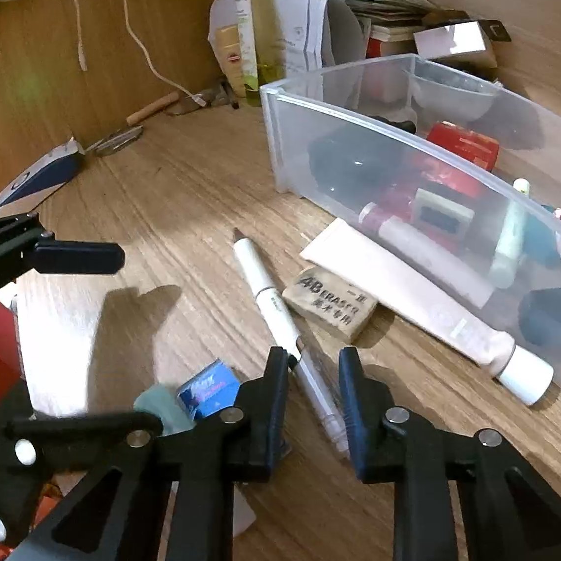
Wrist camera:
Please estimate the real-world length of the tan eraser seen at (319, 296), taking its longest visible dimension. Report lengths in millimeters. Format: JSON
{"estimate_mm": 39}
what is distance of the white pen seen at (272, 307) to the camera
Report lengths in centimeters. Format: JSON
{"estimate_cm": 14.0}
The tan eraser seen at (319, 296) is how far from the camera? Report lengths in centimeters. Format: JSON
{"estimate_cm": 14.0}
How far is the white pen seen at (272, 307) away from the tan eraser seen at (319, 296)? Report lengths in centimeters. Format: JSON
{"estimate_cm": 2.2}
